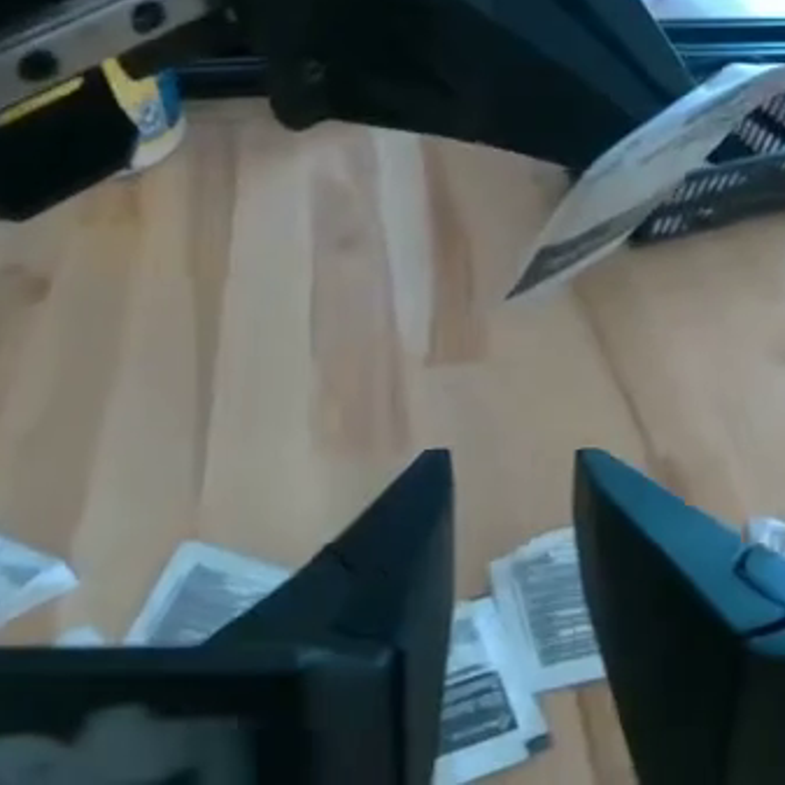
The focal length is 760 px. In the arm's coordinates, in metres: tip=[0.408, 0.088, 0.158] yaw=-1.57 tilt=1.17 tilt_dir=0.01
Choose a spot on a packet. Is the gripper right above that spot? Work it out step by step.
Packet: pixel (683, 154)
Spot straight below the gripper: below the picture
Offset right in the picture ≈ 0.023 m
Offset up in the picture ≈ 0.036 m
Picture right, in the arm's axes = (cos(yaw), sin(yaw)) = (cos(-1.57), sin(-1.57)) = (0.001, -1.000)
Picture up, in the arm's axes = (-sin(yaw), cos(yaw)) = (1.000, 0.001)
Move = offset right × picture right + offset up × picture up = 0.023 × (0.001, -1.000) + 0.036 × (1.000, 0.001) = (0.036, -0.023) m
Goal = tip + move = (0.408, 0.088) + (0.036, -0.023) = (0.444, 0.065) m
Length of the move = √(0.036² + (-0.023)²) = 0.043 m
Lined up (within 0.02 m)? 0.043 ≥ 0.02, so no
